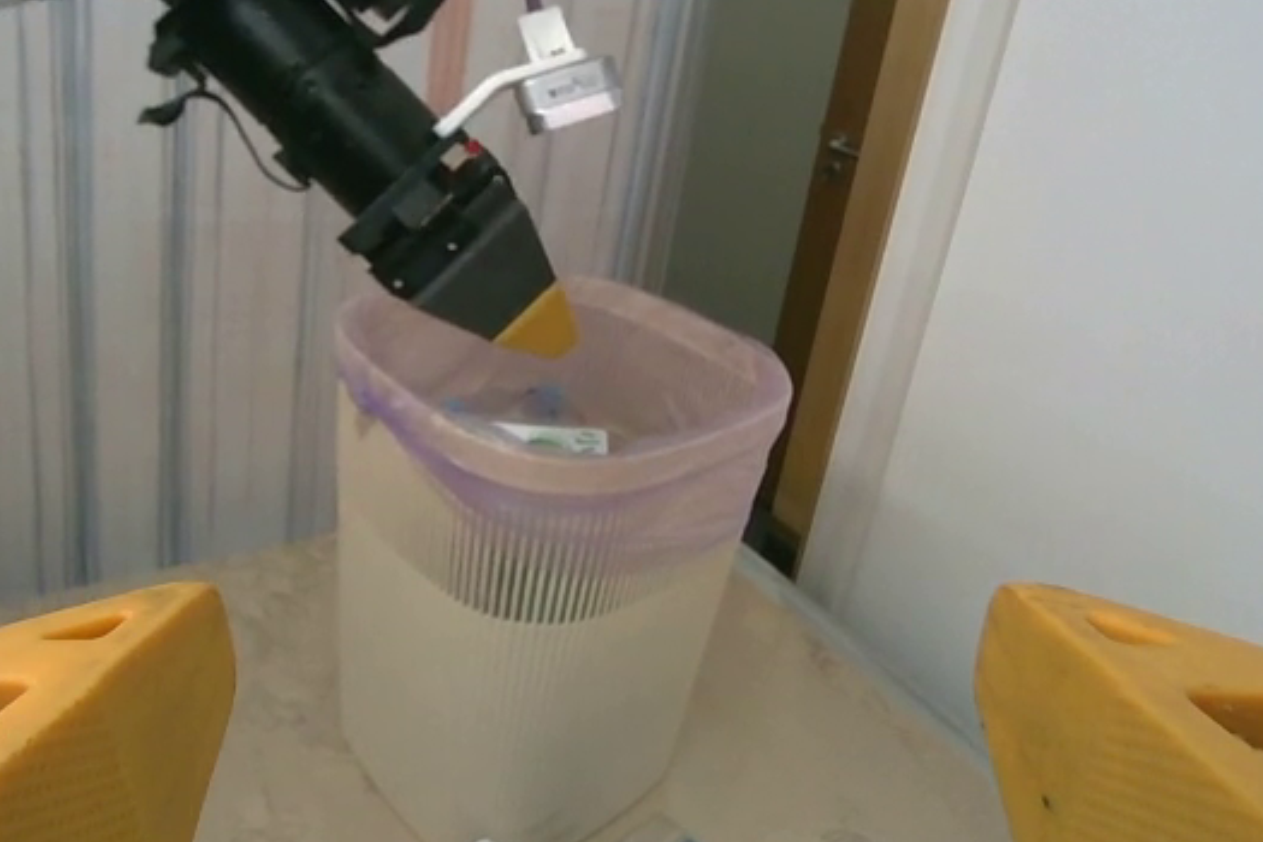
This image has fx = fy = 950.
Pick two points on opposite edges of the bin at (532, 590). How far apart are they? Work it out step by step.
Physical size ≈ 23.7 cm
Opposite edges: (339, 571), (726, 568)
Size in pixels = √((726 - 339)² + (571 - 568)²) = 387 px
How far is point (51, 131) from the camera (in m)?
0.692
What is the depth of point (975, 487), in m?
0.817
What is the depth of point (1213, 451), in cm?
65.3
